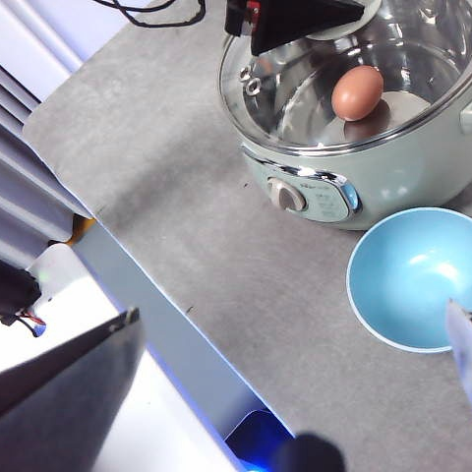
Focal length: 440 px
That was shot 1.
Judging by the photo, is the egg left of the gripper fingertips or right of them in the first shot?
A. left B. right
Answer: B
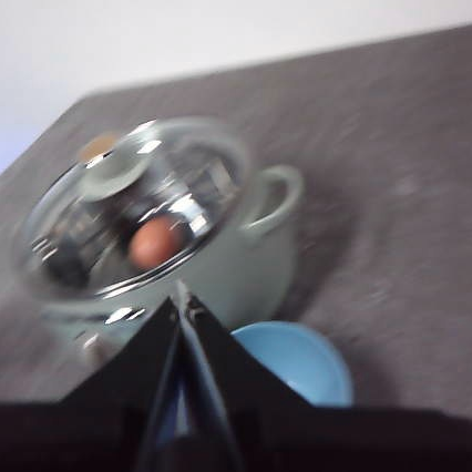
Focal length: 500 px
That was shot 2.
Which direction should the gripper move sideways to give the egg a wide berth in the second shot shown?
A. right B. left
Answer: A
